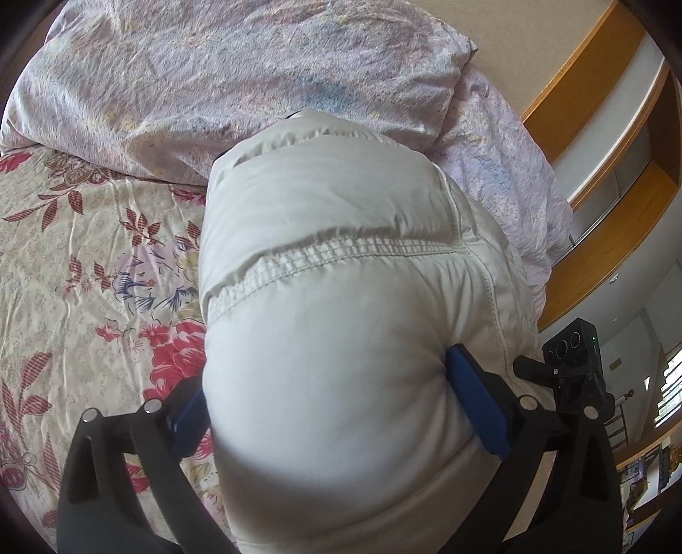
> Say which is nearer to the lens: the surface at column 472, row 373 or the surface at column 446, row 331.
The surface at column 472, row 373
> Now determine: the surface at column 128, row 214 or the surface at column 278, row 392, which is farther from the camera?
The surface at column 128, row 214
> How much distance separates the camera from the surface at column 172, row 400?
Roughly 0.071 m
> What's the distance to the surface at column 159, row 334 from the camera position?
Roughly 0.140 m
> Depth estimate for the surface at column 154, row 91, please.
Roughly 0.153 m
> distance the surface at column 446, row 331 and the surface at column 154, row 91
Roughly 0.311 m
